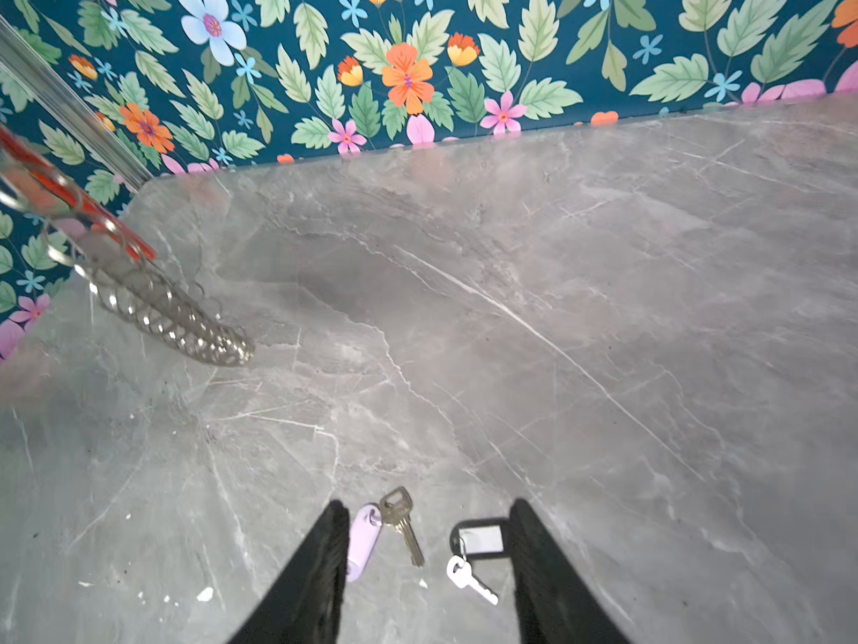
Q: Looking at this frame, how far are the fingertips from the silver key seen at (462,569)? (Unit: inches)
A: 0.9
